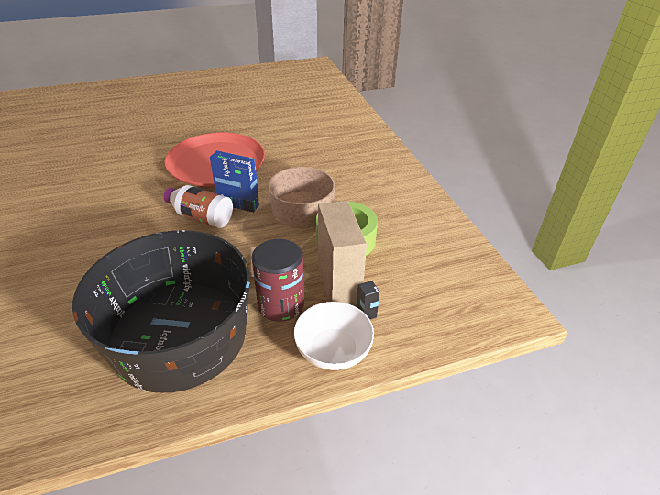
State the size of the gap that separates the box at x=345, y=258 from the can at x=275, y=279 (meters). 0.038 m.
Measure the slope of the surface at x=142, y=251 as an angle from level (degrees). 82°.
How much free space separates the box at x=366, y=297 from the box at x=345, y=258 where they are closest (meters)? 0.004 m.
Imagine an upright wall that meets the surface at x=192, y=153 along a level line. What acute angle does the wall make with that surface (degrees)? 89°.
